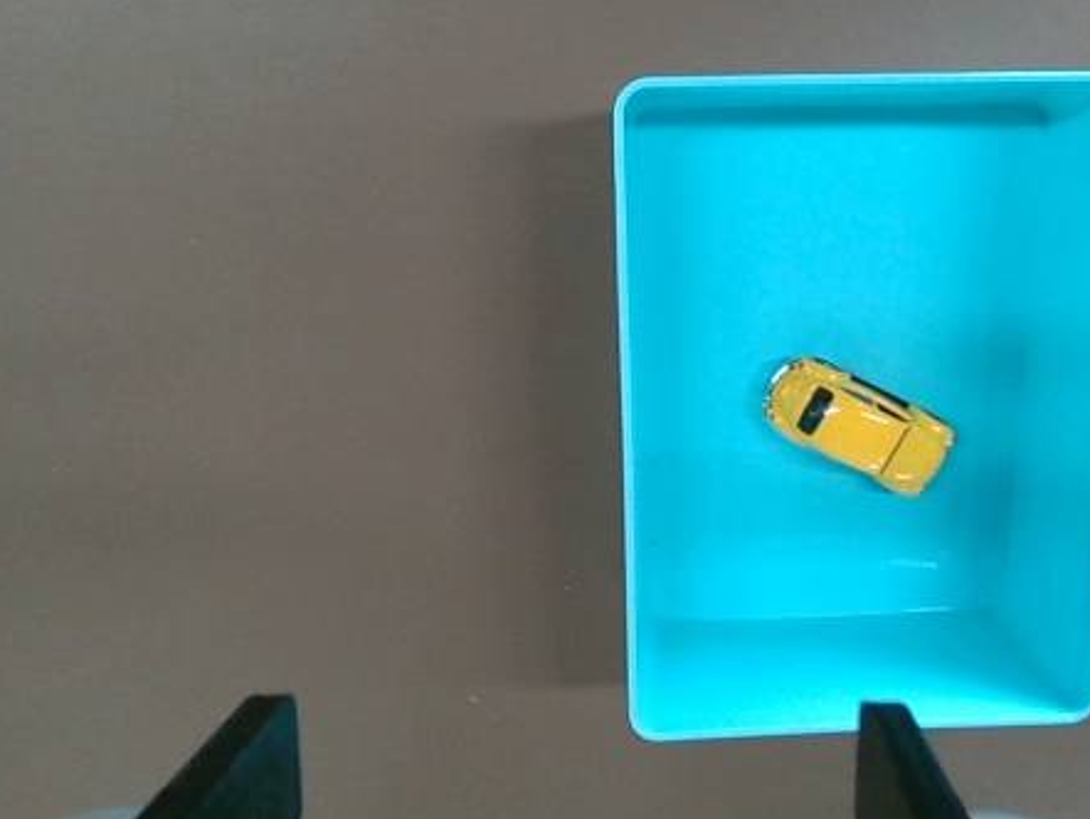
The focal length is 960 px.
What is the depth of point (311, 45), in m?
0.484
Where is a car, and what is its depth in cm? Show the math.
Pixel: (856, 428)
Edges: (772, 381), (941, 468)
Apparent span = sqrt((941 - 772)^2 + (468 - 381)^2) = 190 px
Actual span: about 10.8 cm
Depth = focal length * actual span / apparent span = 960 * 10.8 / 190 = 54.6 cm
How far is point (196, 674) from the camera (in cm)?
57.0
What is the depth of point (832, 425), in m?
0.516
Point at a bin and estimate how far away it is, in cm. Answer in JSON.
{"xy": [891, 87], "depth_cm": 42.2}
